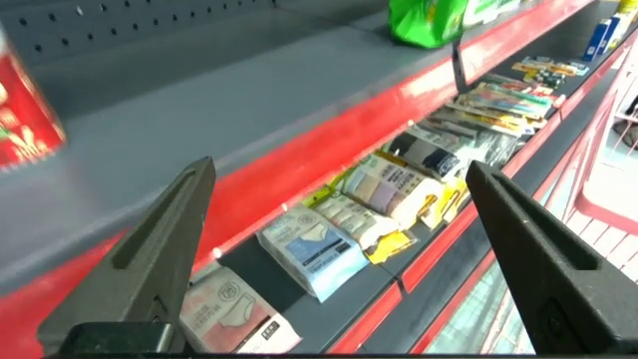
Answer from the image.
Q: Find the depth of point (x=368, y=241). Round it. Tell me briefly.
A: Point (x=368, y=241) appears at a camera distance of 63 cm.
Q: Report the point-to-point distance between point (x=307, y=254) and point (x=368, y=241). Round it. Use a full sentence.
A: Measured in 3D, the distance from point (x=307, y=254) to point (x=368, y=241) is 12 cm.
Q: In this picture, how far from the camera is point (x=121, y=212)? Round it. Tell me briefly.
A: From the lens, point (x=121, y=212) is about 18 cm away.
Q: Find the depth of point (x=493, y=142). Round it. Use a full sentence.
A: From the look of it, point (x=493, y=142) is 85 cm from the camera.
